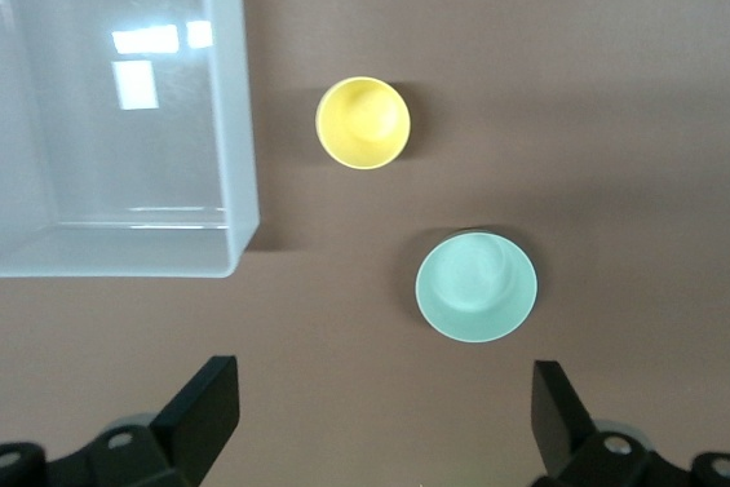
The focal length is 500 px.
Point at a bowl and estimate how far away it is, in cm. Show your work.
Pixel: (474, 287)
Edges: (415, 287), (538, 287)
Apparent size = 538 - 415 = 123 px
True size: about 12.6 cm
Distance from the camera = focal length * true size / apparent size = 500 * 12.6 / 123 = 51.2 cm
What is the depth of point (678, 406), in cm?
58.7
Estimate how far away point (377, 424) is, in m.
0.591
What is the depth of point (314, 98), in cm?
49.2
